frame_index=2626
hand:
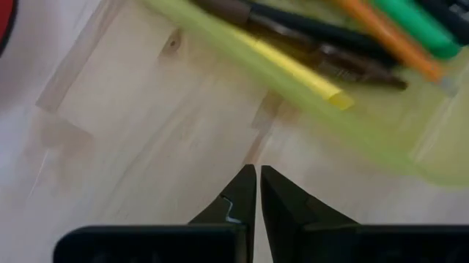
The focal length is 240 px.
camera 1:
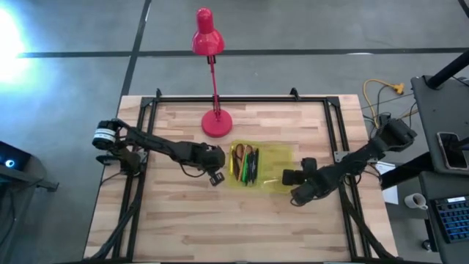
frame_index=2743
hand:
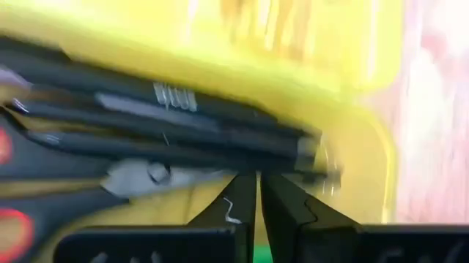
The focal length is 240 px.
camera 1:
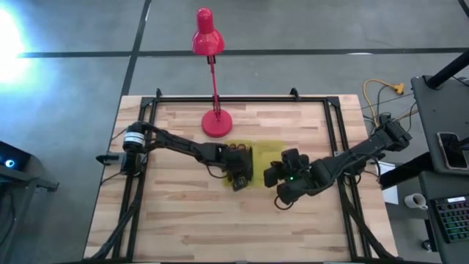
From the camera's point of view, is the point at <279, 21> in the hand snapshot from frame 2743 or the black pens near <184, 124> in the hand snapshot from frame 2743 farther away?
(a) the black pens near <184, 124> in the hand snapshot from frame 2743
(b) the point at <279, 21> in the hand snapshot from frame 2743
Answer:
b
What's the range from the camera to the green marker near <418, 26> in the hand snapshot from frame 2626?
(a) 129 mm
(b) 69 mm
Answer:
a
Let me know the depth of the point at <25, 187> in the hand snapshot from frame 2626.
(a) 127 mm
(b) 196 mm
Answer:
a
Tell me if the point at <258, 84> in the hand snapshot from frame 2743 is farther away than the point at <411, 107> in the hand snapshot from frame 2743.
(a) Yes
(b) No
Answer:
b
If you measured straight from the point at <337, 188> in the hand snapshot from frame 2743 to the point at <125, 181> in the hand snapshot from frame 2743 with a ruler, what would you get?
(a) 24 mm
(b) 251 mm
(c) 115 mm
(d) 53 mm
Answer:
c
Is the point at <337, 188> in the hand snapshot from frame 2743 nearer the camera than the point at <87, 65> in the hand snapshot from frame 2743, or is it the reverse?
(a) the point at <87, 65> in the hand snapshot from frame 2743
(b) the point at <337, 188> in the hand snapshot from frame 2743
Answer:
a
